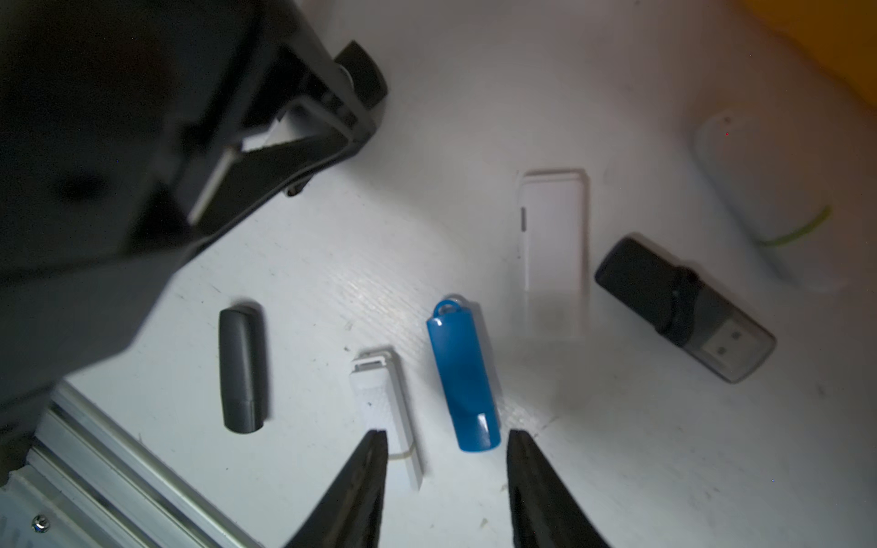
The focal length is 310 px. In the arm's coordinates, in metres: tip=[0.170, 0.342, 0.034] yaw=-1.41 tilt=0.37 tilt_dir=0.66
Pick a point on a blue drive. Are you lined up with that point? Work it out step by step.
Blue drive: at (455, 345)
Spot straight below the gripper: (449, 410)
Gap right in the picture ≈ 0.002 m
Gap up in the picture ≈ 0.024 m
Picture right, in the arm's axes = (cos(yaw), sin(yaw)) = (cos(-1.41), sin(-1.41)) = (0.160, -0.987)
Picture up, in the arm's axes = (-sin(yaw), cos(yaw)) = (0.987, 0.160)
Move = gap right × picture right + gap up × picture up = 0.002 × (0.160, -0.987) + 0.024 × (0.987, 0.160) = (0.024, 0.002) m
Goal = tip + move = (0.170, 0.342) + (0.024, 0.002) = (0.194, 0.344) m
Distance to move = √(0.024² + 0.002²) = 0.024 m
Lined up (within 0.02 m)? 0.024 ≥ 0.02, so no
